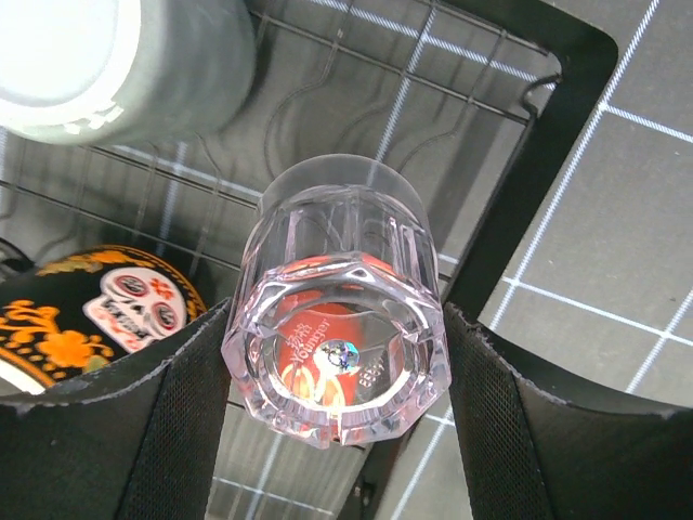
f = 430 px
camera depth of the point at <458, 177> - 9.5 in.
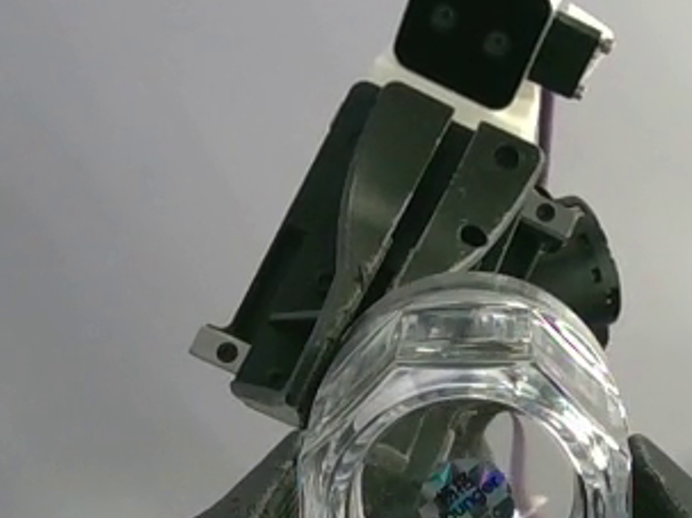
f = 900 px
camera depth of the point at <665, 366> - 31.6 in.
